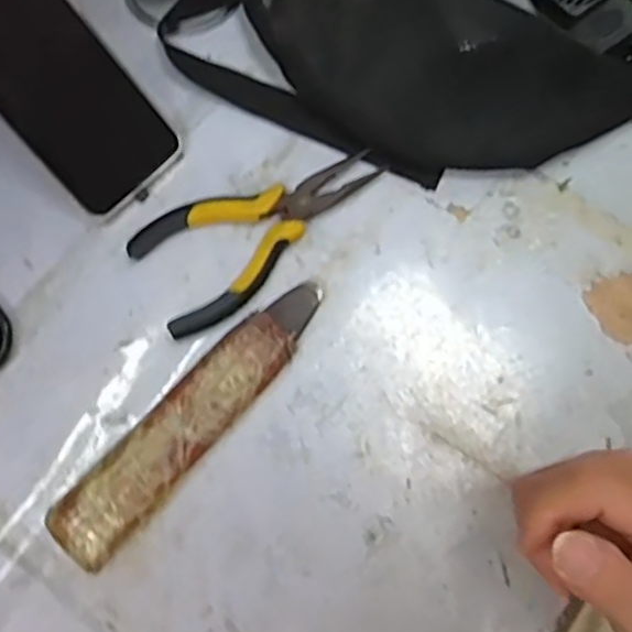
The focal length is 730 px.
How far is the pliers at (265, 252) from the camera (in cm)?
43.3
